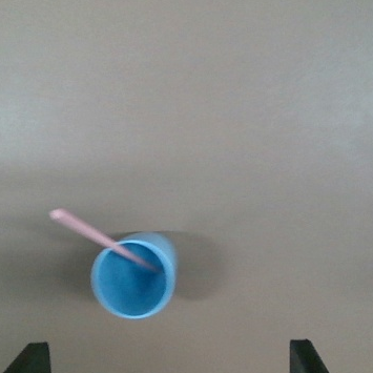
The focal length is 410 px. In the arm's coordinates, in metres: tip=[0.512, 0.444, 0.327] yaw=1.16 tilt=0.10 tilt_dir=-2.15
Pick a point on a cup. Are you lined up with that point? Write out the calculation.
Cup: pixel (134, 275)
Where the gripper would land: (212, 219)
Error right in the picture ≈ -0.095 m
Error up in the picture ≈ -0.067 m
Picture right, in the arm's axes = (cos(yaw), sin(yaw)) = (cos(1.16), sin(1.16)) = (0.399, 0.917)
Picture up, in the arm's axes = (-sin(yaw), cos(yaw)) = (-0.917, 0.399)
Move = error right × picture right + error up × picture up = -0.095 × (0.399, 0.917) + (-0.067) × (-0.917, 0.399) = (0.024, -0.114) m
Goal = tip + move = (0.512, 0.444) + (0.024, -0.114) = (0.536, 0.330) m
Distance to move = √(0.024² + (-0.114)²) = 0.116 m
Lined up (within 0.02 m)? 0.116 ≥ 0.02, so no
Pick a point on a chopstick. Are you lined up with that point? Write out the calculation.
Chopstick: pixel (101, 238)
Where the gripper would land: (212, 219)
Error right in the picture ≈ -0.098 m
Error up in the picture ≈ 0.001 m
Picture right, in the arm's axes = (cos(yaw), sin(yaw)) = (cos(1.16), sin(1.16)) = (0.399, 0.917)
Picture up, in the arm's axes = (-sin(yaw), cos(yaw)) = (-0.917, 0.399)
Move = error right × picture right + error up × picture up = -0.098 × (0.399, 0.917) + 0.001 × (-0.917, 0.399) = (-0.040, -0.089) m
Goal = tip + move = (0.512, 0.444) + (-0.040, -0.089) = (0.472, 0.355) m
Distance to move = √((-0.040)² + (-0.089)²) = 0.098 m
Lined up (within 0.02 m)? 0.098 ≥ 0.02, so no
